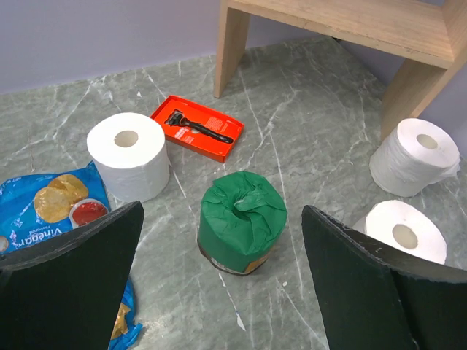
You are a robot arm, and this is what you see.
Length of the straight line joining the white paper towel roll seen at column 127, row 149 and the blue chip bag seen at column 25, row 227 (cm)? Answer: 17.8 centimeters
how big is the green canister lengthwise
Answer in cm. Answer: 14.9 centimeters
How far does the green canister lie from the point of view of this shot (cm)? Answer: 36.7 centimeters
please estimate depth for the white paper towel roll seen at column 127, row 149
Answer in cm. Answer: 41.3 centimeters
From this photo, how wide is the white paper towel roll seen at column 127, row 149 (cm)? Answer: 10.7 centimeters
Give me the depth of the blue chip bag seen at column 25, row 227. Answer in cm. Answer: 39.4 centimeters
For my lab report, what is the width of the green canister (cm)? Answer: 10.6 centimeters
